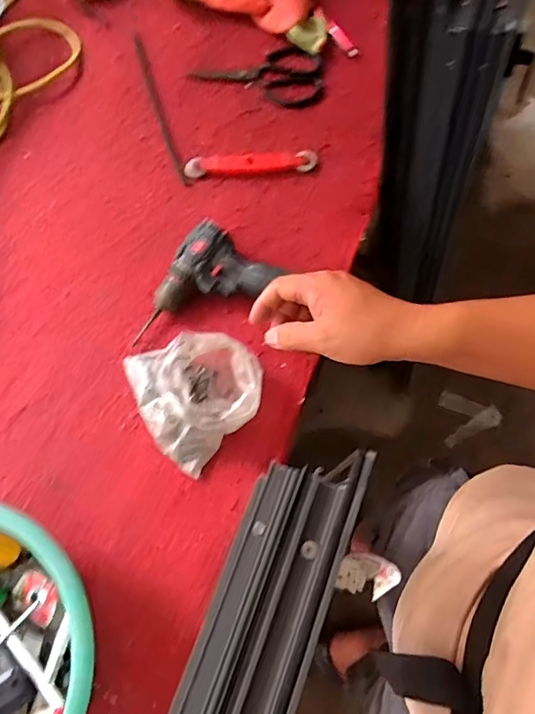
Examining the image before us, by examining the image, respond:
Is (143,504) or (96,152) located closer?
(143,504)

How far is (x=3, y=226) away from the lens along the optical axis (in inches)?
28.71

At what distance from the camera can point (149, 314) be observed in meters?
0.687

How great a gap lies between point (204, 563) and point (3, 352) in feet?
1.298

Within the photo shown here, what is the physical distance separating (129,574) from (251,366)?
0.958 feet

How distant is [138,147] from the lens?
2.487ft

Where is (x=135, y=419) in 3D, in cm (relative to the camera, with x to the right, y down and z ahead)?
(-17.5, 8.3, 63.9)

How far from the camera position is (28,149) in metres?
0.767

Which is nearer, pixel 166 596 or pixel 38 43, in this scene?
pixel 166 596

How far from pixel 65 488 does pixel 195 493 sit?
0.523 ft

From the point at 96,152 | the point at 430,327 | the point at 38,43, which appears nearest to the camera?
the point at 430,327

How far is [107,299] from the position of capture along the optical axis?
0.697 meters

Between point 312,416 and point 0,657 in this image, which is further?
point 312,416

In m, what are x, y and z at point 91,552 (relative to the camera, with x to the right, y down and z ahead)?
(-0.212, 0.236, 0.581)

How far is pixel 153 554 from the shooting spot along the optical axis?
588mm

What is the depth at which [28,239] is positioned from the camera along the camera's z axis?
2.387 feet

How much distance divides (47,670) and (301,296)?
1.617 feet

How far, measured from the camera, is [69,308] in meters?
0.692

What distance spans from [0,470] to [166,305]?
0.974 feet

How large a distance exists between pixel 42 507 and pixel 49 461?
0.058m

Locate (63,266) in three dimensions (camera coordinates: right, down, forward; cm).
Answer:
(-30.2, -13.4, 71.2)

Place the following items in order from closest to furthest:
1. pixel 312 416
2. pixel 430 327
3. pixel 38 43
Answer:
1. pixel 430 327
2. pixel 38 43
3. pixel 312 416

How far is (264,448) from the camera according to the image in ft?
2.127
